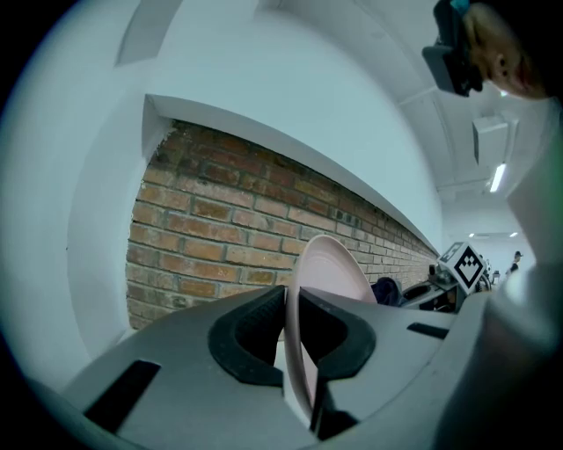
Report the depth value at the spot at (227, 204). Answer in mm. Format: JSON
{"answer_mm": 382}
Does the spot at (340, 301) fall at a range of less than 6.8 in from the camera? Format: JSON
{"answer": true}
